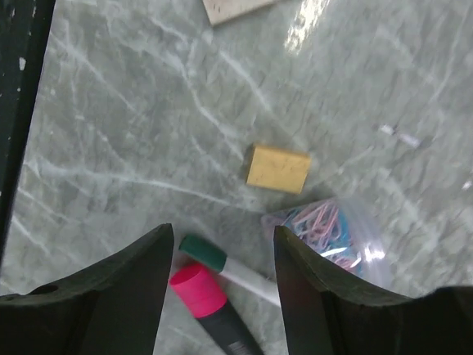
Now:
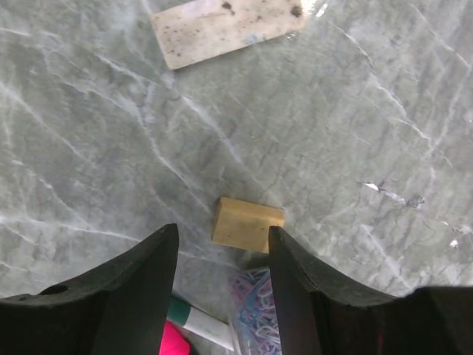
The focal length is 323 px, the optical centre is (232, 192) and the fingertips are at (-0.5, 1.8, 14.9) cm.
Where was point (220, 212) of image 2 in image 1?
[254, 153]
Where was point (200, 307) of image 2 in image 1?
[234, 257]
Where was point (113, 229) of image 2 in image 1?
[158, 178]
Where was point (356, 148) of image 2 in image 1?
[370, 93]
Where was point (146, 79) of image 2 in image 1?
[190, 37]
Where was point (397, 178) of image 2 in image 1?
[408, 121]
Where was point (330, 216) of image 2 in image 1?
[350, 160]
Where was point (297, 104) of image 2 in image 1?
[316, 54]
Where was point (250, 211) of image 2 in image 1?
[280, 152]
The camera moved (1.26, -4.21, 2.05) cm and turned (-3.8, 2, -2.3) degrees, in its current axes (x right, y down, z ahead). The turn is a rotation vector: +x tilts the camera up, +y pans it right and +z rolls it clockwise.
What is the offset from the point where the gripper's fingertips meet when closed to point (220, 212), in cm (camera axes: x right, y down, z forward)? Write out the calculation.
Match in image 1: (254, 153)
Lens distortion: small
Corrected for the turn = (254, 153) rotated by (3.8, -2, 2.3) degrees = (245, 132)
Shift in y = 132 - 212 = -80 px
Pixels from centre = 132 - 192 = -60 px
Depth = (focal length × move down - pixels from centre × move ahead) / shift = (323 × (-4.21) - (-60) × 2.05) / (-80) = (-1359.83 - (-123)) / (-80) = -1236.83 / (-80) = 15.5 cm
Right of the camera = (x - centre x) × depth / focal length = (220 - 232) × 15.5 / 323 = -0.6 cm
Down from the camera = (y - centre y) × depth / focal length = (212 - 192) × 15.5 / 323 = 1.0 cm
Offset = (right, down, depth) - fingertips = (-0.6, 1.0, 15.5) - (-0.5, 1.8, 14.9) = (-0.1, -0.8, 0.6) cm
Between the fingers? maybe
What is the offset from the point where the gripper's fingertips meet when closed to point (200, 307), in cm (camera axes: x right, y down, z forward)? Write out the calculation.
Match in image 1: (234, 257)
Lens distortion: small
Corrected for the turn = (234, 257) rotated by (3.8, -2, 2.3) degrees = (221, 235)
Shift in y = 235 - 307 = -72 px
Pixels from centre = 235 - 192 = 43 px
Depth = (focal length × move down - pixels from centre × move ahead) / shift = (323 × (-4.21) - 43 × 2.05) / (-72) = (-1359.83 - 88.15) / (-72) = -1447.98 / (-72) = 20.1 cm
Right of the camera = (x - centre x) × depth / focal length = (200 - 232) × 20.1 / 323 = -2.0 cm
Down from the camera = (y - centre y) × depth / focal length = (307 - 192) × 20.1 / 323 = 7.2 cm
Offset = (right, down, depth) - fingertips = (-2.0, 7.2, 20.1) - (-0.5, 1.8, 14.9) = (-1.5, 5.4, 5.2) cm
Between the fingers? no
